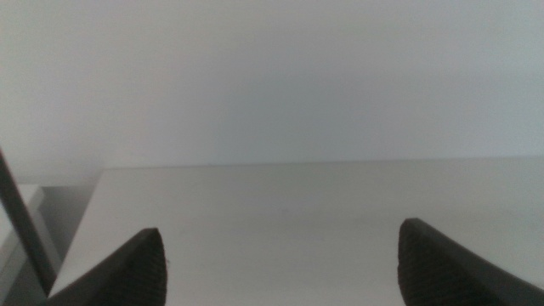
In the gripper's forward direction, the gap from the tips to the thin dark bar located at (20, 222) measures 28.9 cm.
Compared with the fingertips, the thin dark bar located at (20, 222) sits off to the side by 29.4 cm to the left.
